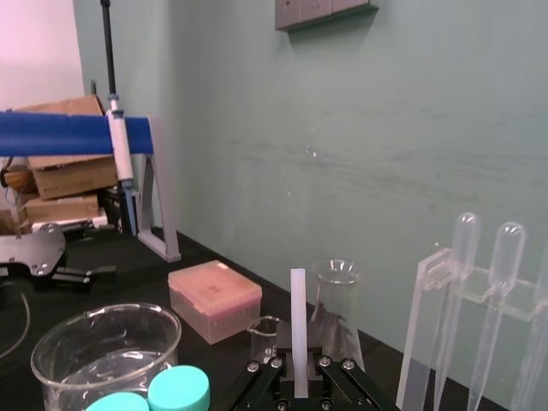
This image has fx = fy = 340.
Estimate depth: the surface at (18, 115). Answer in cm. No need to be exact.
About 51 cm
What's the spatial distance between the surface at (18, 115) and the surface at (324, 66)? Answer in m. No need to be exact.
About 0.59 m
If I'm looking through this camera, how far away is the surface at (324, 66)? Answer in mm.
About 765 mm
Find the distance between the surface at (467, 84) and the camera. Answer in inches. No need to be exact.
About 22 in
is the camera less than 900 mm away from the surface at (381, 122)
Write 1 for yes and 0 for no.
1
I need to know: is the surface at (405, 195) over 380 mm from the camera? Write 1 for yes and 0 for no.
1
